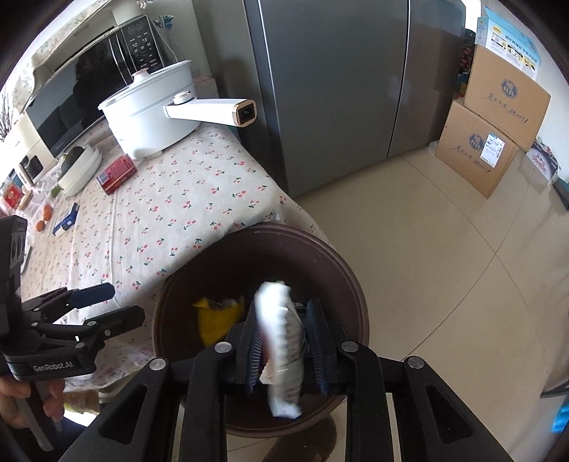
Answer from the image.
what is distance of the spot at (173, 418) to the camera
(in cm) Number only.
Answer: 5.2
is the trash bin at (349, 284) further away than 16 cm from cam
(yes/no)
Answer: yes
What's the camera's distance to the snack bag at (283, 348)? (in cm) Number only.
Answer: 9.2
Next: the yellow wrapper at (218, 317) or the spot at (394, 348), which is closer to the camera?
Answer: yellow wrapper at (218, 317)
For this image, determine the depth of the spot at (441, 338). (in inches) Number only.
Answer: 16.7
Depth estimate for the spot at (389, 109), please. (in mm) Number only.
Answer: 498
